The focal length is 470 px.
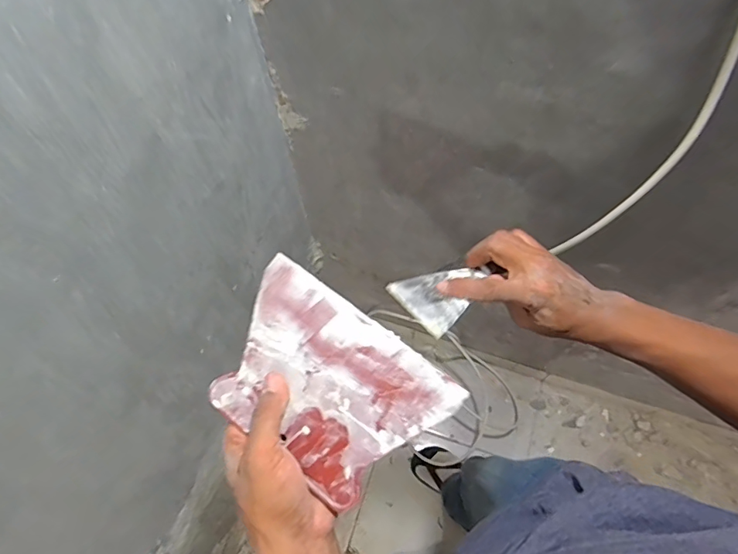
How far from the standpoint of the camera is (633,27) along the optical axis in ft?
1.512

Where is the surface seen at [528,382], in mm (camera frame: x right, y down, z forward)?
(486, 321, 1445)

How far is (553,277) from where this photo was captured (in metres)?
0.433

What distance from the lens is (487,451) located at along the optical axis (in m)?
1.371

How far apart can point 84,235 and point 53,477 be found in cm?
27.7

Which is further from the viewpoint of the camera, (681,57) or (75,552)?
(75,552)

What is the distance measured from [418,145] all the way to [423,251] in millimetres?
315

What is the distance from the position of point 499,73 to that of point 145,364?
57.7cm

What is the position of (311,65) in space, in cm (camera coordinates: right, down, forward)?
(-7.9, -28.9, 65.0)

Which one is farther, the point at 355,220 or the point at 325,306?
the point at 355,220

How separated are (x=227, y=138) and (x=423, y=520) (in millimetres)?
1110

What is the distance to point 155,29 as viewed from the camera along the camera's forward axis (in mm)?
467

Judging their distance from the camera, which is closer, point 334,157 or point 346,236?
point 334,157

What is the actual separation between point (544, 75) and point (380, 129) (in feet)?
0.833

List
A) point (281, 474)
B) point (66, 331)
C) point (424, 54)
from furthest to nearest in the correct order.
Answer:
point (424, 54) → point (66, 331) → point (281, 474)

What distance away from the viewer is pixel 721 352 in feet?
1.301

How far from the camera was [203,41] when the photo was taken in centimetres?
54.3

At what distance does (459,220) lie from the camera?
0.867 meters

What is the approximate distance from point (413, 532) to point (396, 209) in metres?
0.897

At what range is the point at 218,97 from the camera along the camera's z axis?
60.3 centimetres

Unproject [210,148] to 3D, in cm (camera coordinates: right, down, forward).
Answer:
(-20.6, -16.6, 61.6)

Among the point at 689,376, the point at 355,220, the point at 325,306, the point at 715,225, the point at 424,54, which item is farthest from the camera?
the point at 355,220

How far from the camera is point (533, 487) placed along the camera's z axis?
549 mm
